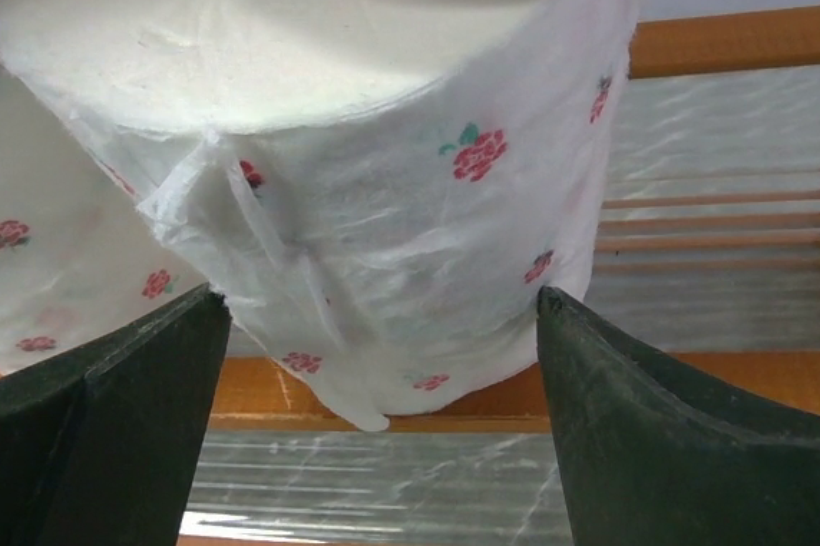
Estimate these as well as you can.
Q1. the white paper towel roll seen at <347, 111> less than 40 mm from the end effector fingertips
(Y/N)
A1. N

